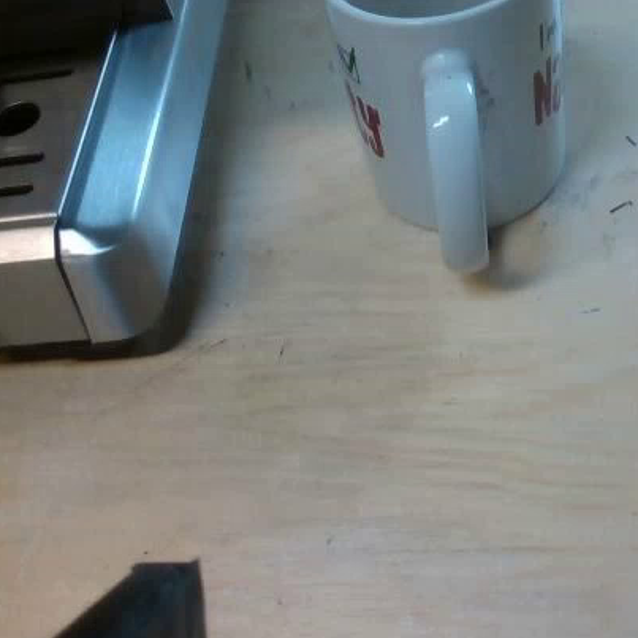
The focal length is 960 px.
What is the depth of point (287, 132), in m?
0.424
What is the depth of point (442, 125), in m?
0.298
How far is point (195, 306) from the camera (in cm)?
37.4
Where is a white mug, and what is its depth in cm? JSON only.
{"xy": [448, 100], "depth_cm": 29.8}
